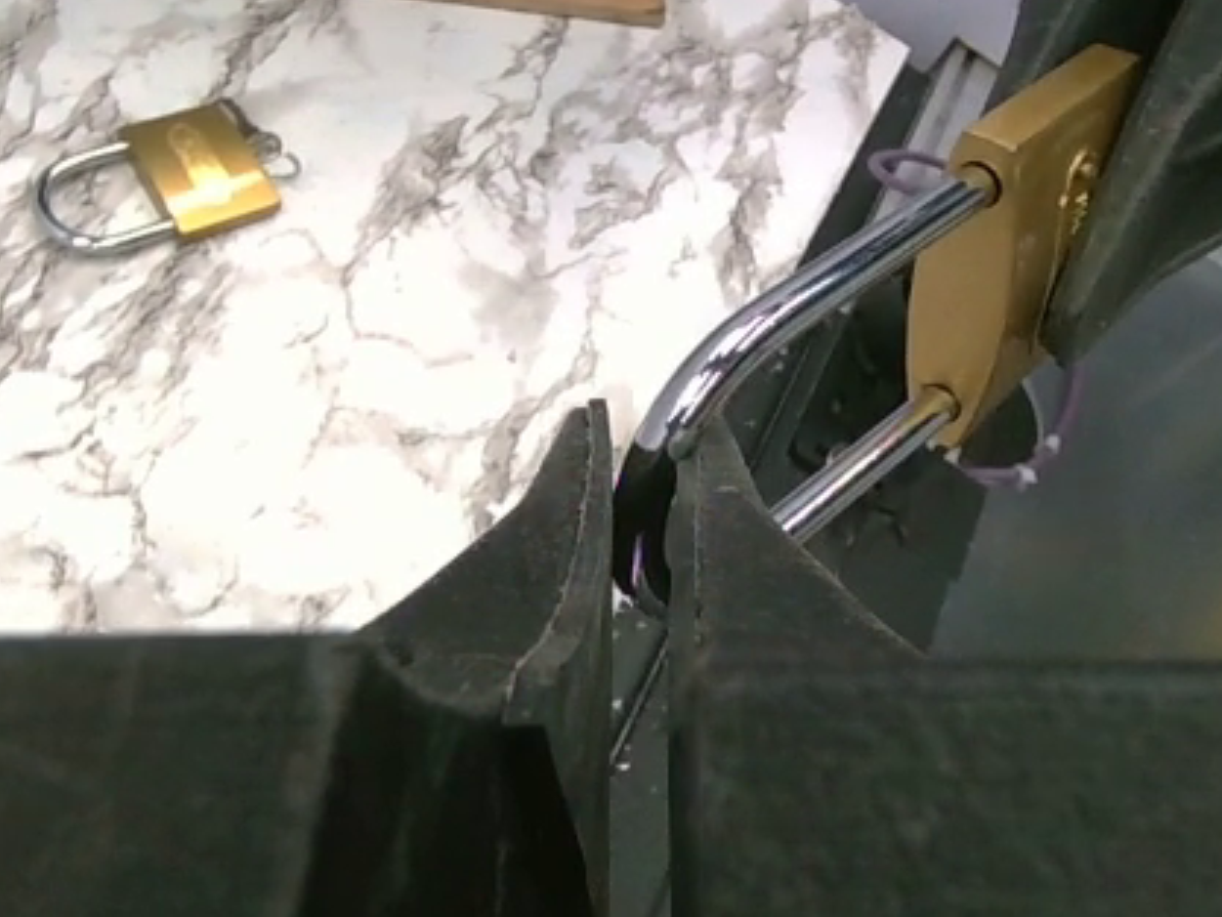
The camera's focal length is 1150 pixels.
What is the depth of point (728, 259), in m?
0.673
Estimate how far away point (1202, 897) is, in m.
0.030
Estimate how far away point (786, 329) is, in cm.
13.7
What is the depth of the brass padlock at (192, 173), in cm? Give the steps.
Physical size ≈ 11.6 cm
Opposite edges: (40, 215), (283, 148)
Size in the image = √((283 - 40)² + (215 - 148)²) = 252 px
Distance from the camera = focal length · physical size / size in the image = 1150 · 11.6 / 252 = 52.9 cm
